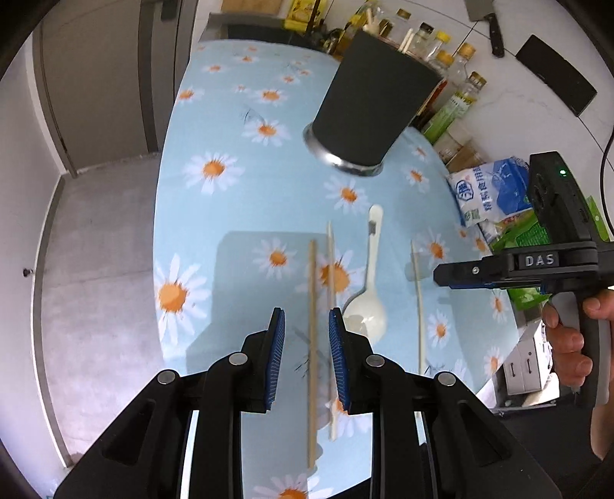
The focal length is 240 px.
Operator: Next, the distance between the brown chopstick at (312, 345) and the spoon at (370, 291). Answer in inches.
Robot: About 2.8 in
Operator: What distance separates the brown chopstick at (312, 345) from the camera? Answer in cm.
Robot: About 17.3 cm
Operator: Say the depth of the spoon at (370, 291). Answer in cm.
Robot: About 20.2 cm
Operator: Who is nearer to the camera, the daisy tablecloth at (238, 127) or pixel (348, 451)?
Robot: Pixel (348, 451)
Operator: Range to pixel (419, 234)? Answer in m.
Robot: About 0.269 m
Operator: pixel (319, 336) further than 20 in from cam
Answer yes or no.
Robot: No
